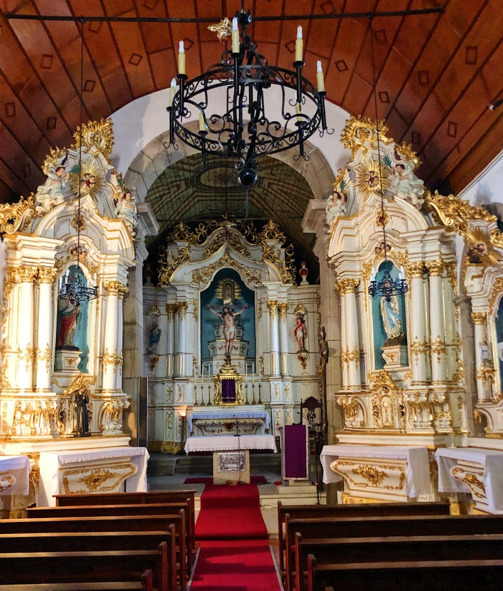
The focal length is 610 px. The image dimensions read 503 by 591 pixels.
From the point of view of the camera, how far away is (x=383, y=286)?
827 cm

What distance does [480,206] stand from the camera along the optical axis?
7359 mm

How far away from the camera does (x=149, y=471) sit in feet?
42.7

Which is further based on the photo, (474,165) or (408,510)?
(474,165)

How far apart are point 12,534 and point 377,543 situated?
2523 millimetres

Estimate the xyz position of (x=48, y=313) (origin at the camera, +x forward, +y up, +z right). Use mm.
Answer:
(8672, -261, -2908)

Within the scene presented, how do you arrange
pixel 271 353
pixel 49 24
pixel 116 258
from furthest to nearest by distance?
1. pixel 271 353
2. pixel 116 258
3. pixel 49 24

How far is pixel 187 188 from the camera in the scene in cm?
1583

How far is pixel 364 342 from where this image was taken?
9.67m

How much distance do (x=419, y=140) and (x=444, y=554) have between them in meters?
7.45

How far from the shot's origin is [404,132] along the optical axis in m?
10.1

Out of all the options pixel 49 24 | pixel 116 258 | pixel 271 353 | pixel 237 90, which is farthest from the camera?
pixel 271 353

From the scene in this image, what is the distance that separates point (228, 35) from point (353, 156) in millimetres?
3994

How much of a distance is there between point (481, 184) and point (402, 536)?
18.8ft

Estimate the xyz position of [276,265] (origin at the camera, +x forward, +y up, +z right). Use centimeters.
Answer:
(1602, 78, 67)

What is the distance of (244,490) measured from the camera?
983cm

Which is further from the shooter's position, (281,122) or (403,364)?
(281,122)

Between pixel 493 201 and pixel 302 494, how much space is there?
18.0 ft

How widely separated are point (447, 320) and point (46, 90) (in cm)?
686

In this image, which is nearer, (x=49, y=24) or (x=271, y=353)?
(x=49, y=24)

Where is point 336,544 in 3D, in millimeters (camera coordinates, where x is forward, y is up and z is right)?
(3869, -1592, 543)

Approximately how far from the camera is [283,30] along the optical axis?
944 centimetres

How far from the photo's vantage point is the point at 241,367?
51.6 feet
